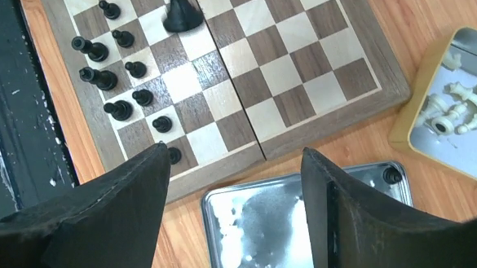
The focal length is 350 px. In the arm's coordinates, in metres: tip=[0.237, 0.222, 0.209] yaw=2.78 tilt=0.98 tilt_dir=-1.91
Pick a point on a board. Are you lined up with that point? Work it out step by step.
Board: pixel (262, 81)
Spot straight below the gripper: (250, 150)
Error right in the image ≈ 0.011 m
Error up in the image ≈ 0.064 m
Image right, in the arm's axes = (cos(yaw), sin(yaw)) = (cos(2.78), sin(2.78)) = (-0.935, 0.354)
Image up, in the arm's axes = (-sin(yaw), cos(yaw)) = (-0.354, -0.935)
Move = error right × image right + error up × image up = 0.011 × (-0.935, 0.354) + 0.064 × (-0.354, -0.935) = (-0.033, -0.056) m
Goal = tip + move = (0.237, 0.222) + (-0.033, -0.056) = (0.204, 0.166) m
Length of the move = √((-0.033)² + (-0.056)²) = 0.065 m
Lined up (within 0.02 m)? 0.065 ≥ 0.02, so no
